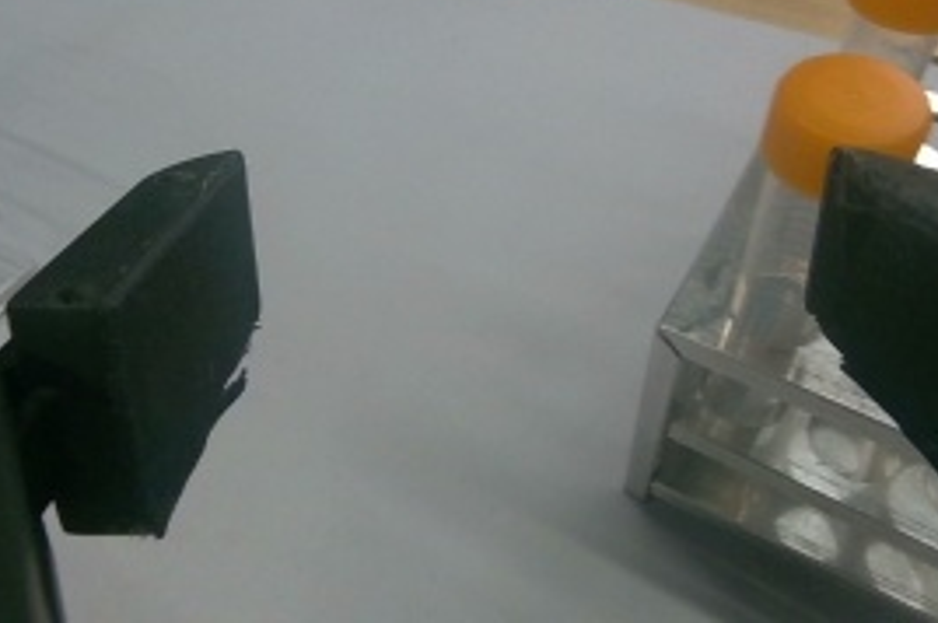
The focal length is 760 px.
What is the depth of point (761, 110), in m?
0.30
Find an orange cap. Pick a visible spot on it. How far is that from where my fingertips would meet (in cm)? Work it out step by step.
Where the fingertips would meet: at (539, 247), depth ≈ 11.2 cm
Orange cap: at (848, 99), depth ≈ 10.4 cm
Forward = object depth - fingertip depth = 10.4 - 11.2 = -0.8 cm
Right of the fingertips ≈ 4.2 cm
Down from the fingertips ≈ -2.1 cm
Straight-line distance = sqrt(forward^2 + right^2 + down^2) = sqrt((-0.8)^2 + 4.2^2 + (-2.1)^2) = 4.8 cm
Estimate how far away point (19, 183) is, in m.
0.29
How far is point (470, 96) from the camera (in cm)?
31.5
